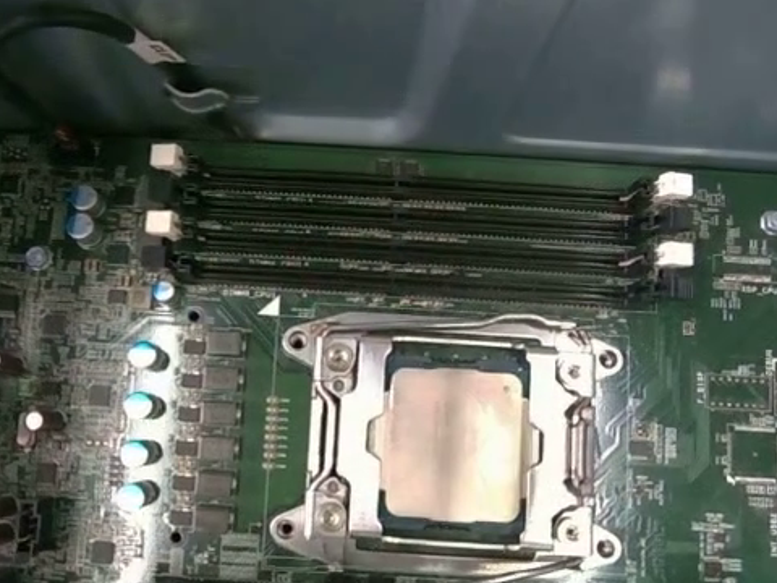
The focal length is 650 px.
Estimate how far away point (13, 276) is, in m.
0.197
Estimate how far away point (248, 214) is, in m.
0.197
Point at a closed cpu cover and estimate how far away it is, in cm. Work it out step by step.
Position in the image: (337, 449)
Endpoints: (310, 441), (592, 448)
Size in the image = √((592 - 310)² + (448 - 441)²) = 282 px
Physical size ≈ 8.2 cm
Distance from the camera = focal length × physical size / size in the image = 650 × 8.2 / 282 = 18.9 cm
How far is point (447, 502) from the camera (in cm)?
18.2
